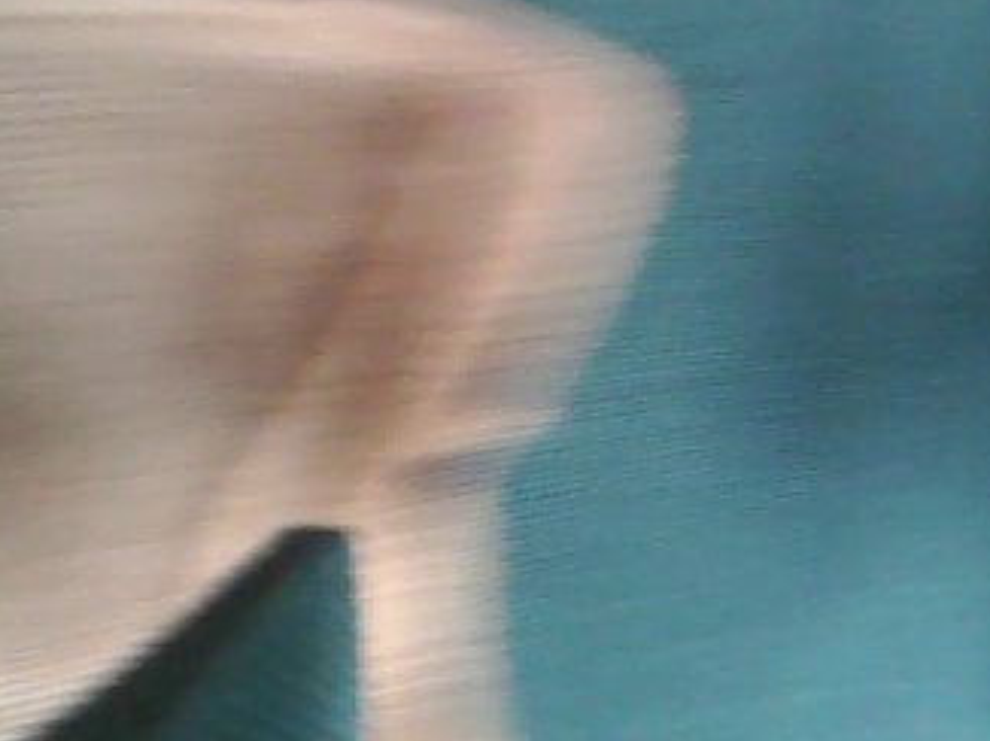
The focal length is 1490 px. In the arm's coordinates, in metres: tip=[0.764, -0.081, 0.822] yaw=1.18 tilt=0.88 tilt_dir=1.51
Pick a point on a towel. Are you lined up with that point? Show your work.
Towel: pixel (116, 341)
Going straight down, the gripper lands at: (142, 449)
Offset right in the picture: about -0.003 m
Offset up in the picture: about 0.014 m
Picture right, in the arm's axes = (cos(yaw), sin(yaw)) = (cos(1.18), sin(1.18)) = (0.381, 0.925)
Picture up, in the arm's axes = (-sin(yaw), cos(yaw)) = (-0.925, 0.381)
Move = offset right * picture right + offset up * picture up = -0.003 * (0.381, 0.925) + 0.014 * (-0.925, 0.381) = (-0.014, 0.003) m
New position = tip + move = (0.764, -0.081) + (-0.014, 0.003) = (0.750, -0.078) m
Length of the move = sqrt((-0.014)^2 + 0.003^2) = 0.014 m
Lined up (within 0.02 m)? 0.014 < 0.02, so yes
